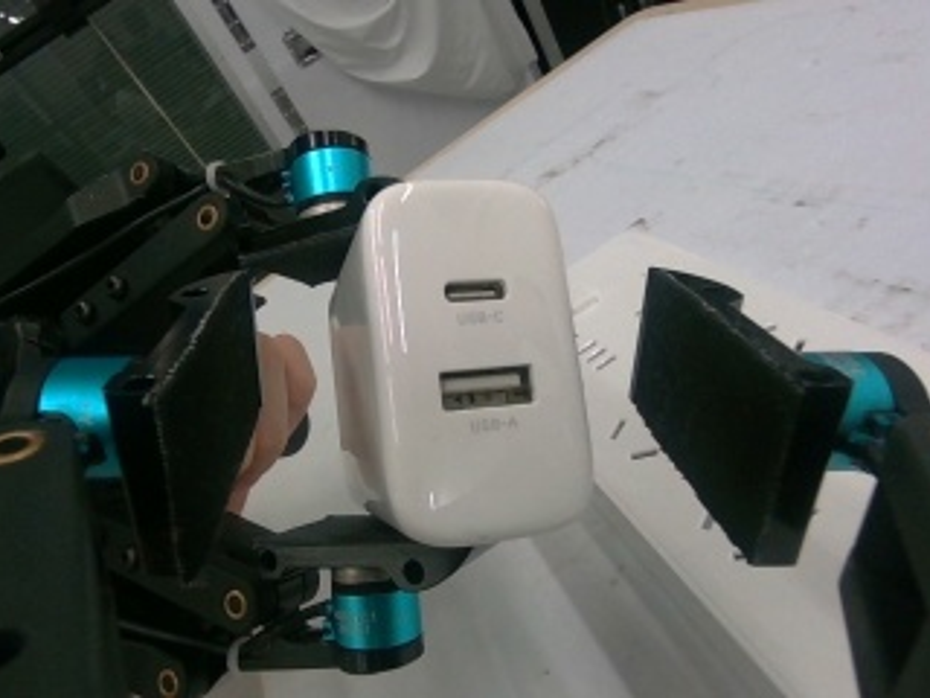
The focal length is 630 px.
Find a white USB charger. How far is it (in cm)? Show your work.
Pixel: (466, 362)
Edge pixels: (433, 182), (478, 546)
Apparent span = √((478 − 433)² + (546 − 182)²) = 367 px
True span ≈ 4.6 cm
Distance = focal length × true span ÷ apparent span = 630 × 4.6 ÷ 367 = 7.9 cm
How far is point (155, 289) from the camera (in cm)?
12.4
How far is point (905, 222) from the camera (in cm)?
23.5
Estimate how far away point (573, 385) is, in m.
0.081
